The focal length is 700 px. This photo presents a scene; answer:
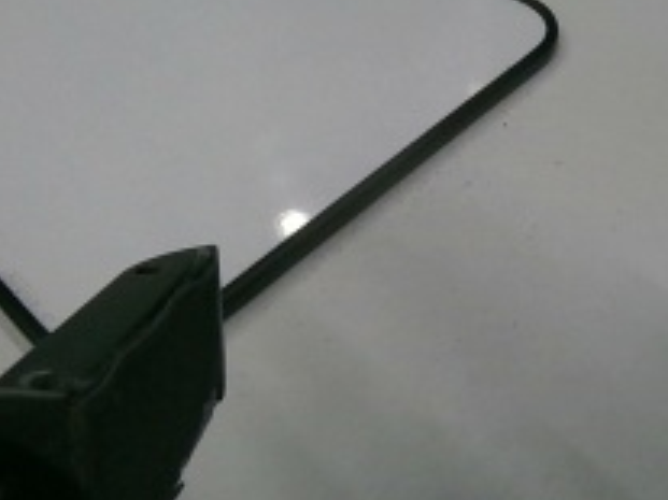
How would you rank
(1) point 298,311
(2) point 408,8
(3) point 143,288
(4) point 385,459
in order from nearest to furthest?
(3) point 143,288 < (4) point 385,459 < (1) point 298,311 < (2) point 408,8

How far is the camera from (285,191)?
0.551ft

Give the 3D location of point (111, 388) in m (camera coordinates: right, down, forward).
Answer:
(-0.020, 0.013, 0.068)

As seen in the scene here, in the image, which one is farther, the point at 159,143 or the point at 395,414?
the point at 159,143

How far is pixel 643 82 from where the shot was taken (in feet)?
0.598

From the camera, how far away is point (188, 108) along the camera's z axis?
0.191 metres

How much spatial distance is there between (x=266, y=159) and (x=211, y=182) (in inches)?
0.56

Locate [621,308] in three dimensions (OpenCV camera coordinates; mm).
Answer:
(60, 12, 141)

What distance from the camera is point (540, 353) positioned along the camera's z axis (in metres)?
0.137

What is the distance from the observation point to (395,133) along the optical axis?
17.5cm

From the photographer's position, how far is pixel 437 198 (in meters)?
0.166

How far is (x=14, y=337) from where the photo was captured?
156 mm

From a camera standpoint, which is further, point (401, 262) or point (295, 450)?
point (401, 262)

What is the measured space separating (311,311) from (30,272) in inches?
2.49

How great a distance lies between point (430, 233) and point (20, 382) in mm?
107

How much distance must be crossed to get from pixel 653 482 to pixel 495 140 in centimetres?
9.1

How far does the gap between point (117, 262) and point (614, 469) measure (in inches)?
4.38

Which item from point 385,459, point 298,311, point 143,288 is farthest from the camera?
point 298,311

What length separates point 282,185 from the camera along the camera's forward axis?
0.169 metres

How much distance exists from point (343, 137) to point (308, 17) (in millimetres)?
54

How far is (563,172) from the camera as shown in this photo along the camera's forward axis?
166 millimetres

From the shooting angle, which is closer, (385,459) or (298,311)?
(385,459)

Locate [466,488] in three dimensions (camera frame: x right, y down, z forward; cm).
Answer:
(2.4, 4.2, 12.3)
